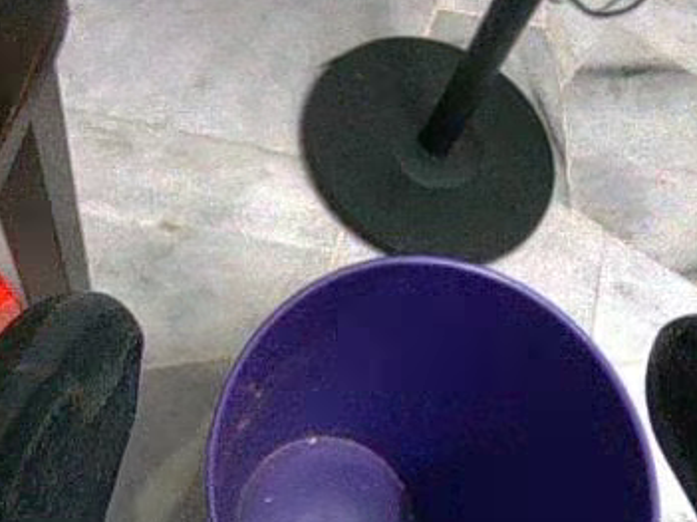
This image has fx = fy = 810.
Of the pair pixel x=656, y=173 and pixel x=330, y=415, the one farther out is pixel x=656, y=173.
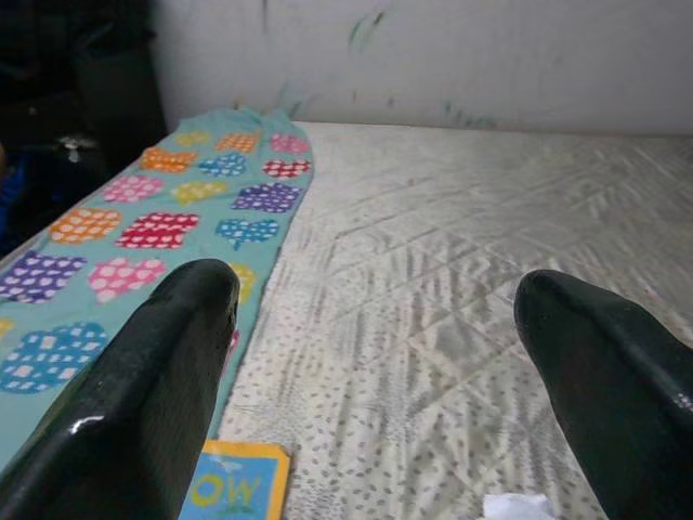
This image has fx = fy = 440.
Of the pair pixel x=489, y=386 and pixel x=408, y=453, the one farther out is pixel x=489, y=386.
